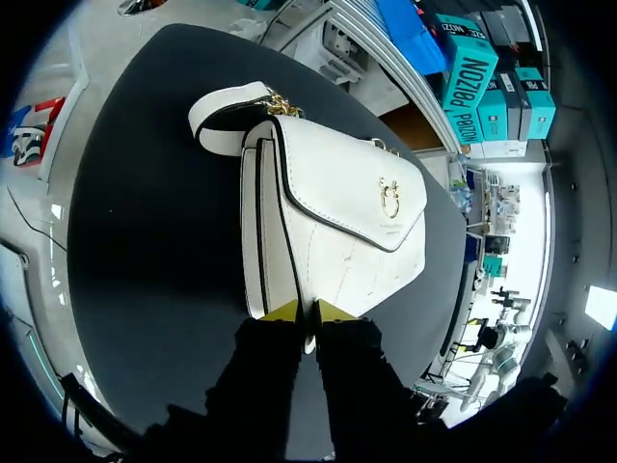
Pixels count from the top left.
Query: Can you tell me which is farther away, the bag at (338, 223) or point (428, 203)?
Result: Farther: point (428, 203)
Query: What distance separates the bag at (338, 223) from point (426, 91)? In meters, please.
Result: That's roughly 0.678m.
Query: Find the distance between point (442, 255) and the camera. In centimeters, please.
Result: 46.6cm, roughly.
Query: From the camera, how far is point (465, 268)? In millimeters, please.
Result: Looks like 1090mm.
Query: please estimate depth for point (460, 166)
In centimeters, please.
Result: Roughly 321.9cm from the viewpoint.
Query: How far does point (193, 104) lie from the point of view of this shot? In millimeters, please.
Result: Looks like 110mm.
